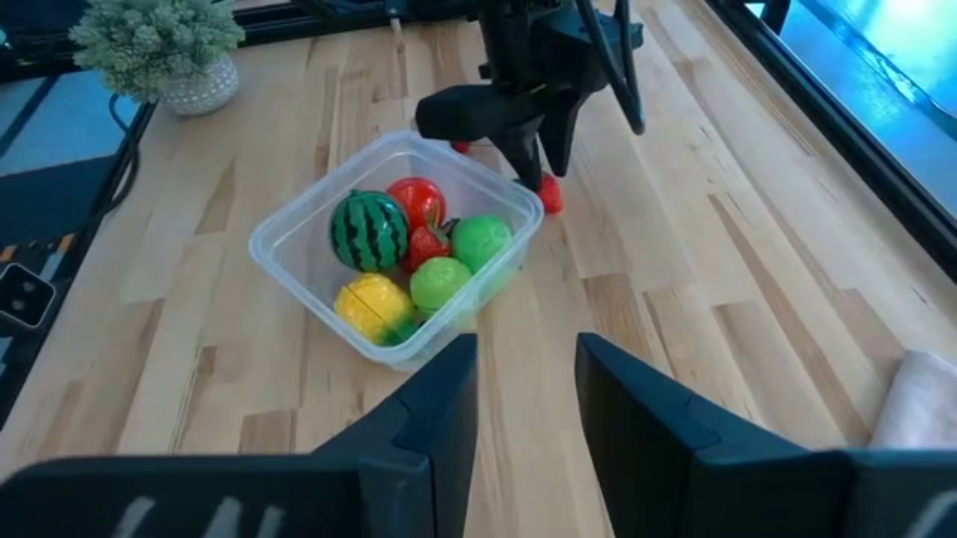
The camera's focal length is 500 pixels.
Which direction in the camera image, left or right, would you advise sending the gripper so it ends up nearer the striped watermelon located at <370, 230>? left
If the gripper moved left, as seen from its wrist camera, would that carry it toward the striped watermelon located at <370, 230>? yes
Judging by the camera image, is 'the gripper is not to the left of the red tomato located at <416, 202>' false or true? true
